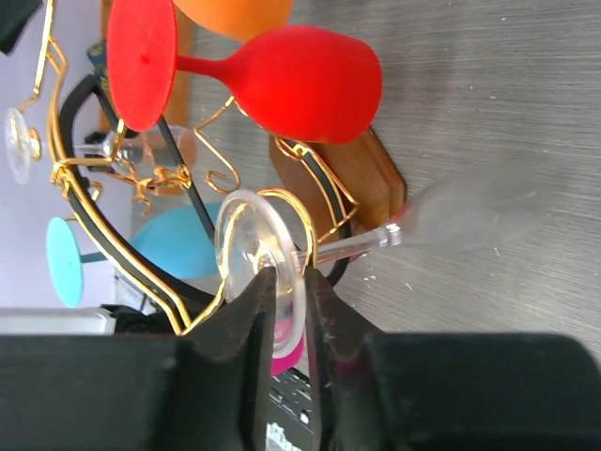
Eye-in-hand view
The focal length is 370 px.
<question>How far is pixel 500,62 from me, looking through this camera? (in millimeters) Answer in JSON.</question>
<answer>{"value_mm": 316}</answer>
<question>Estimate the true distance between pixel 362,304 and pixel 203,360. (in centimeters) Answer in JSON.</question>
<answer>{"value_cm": 40.6}</answer>
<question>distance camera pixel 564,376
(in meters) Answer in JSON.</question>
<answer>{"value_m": 0.032}</answer>
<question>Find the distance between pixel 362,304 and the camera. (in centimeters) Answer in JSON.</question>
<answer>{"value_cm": 43.2}</answer>
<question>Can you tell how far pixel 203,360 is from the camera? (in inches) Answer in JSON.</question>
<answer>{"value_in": 1.7}</answer>
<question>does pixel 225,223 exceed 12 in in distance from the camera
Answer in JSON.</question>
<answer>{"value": false}</answer>
